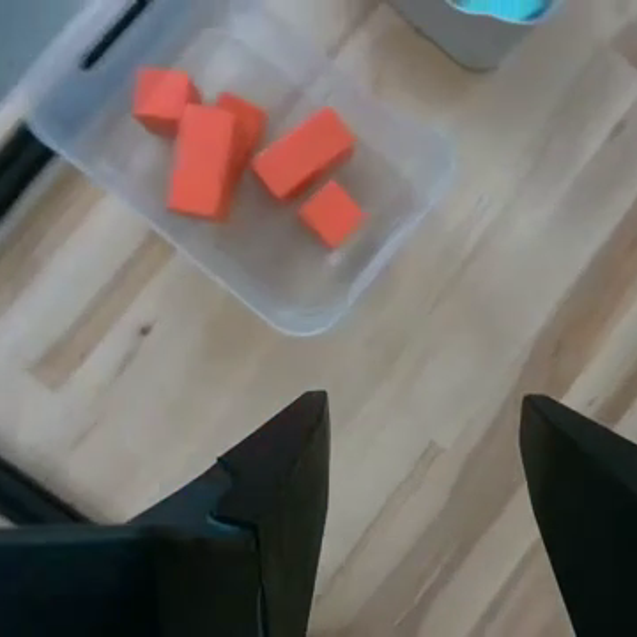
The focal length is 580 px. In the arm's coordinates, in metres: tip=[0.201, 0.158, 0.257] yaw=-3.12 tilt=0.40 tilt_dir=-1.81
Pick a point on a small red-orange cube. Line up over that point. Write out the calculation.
Small red-orange cube: pixel (333, 214)
Going straight down, the gripper lands at: (362, 366)
Offset right in the image ~ -0.020 m
Offset up in the image ~ 0.093 m
Image right, in the arm's axes = (cos(yaw), sin(yaw)) = (cos(-3.12), sin(-3.12)) = (-1.000, -0.022)
Image up, in the arm's axes = (-sin(yaw), cos(yaw)) = (0.022, -1.000)
Move = offset right * image right + offset up * image up = -0.020 * (-1.000, -0.022) + 0.093 * (0.022, -1.000) = (0.022, -0.093) m
Target = tip + move = (0.201, 0.158) + (0.022, -0.093) = (0.223, 0.065) m
Length of the move = sqrt(0.022**2 + (-0.093)**2) = 0.096 m
Lined up before the move (within 0.02 m)? 0.096 >= 0.02, so no
